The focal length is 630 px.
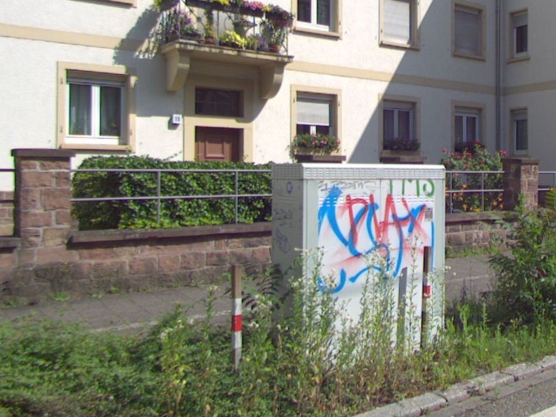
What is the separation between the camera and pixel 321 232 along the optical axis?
468 centimetres

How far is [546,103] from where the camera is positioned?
58.6ft

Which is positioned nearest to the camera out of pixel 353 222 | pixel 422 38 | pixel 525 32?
pixel 353 222

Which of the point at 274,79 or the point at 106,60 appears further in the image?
the point at 274,79

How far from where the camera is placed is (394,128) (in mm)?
17474

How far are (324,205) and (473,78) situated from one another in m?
15.4

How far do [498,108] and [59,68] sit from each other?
499 inches

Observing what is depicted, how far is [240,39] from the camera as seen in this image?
13.8 metres

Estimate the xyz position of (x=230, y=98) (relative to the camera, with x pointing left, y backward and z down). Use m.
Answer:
(1.14, -15.89, -2.62)

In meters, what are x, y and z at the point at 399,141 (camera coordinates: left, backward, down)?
(-3.33, -17.06, -1.77)

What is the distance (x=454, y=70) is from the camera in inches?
716

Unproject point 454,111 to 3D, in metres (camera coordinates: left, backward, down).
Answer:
(-5.22, -18.21, -2.76)

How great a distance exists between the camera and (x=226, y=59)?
573 inches

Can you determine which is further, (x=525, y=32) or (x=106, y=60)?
(x=525, y=32)

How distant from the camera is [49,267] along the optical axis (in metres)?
7.41

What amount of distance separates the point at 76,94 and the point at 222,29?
11.3ft

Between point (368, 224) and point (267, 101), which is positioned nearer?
point (368, 224)

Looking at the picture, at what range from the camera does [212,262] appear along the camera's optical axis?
27.4ft

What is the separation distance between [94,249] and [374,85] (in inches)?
428

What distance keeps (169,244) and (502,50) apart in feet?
48.8

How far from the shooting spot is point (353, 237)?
15.8 ft

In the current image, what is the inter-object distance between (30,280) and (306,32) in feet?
33.8

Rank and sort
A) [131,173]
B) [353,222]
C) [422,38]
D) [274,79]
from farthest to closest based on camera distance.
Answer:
[422,38] → [274,79] → [131,173] → [353,222]
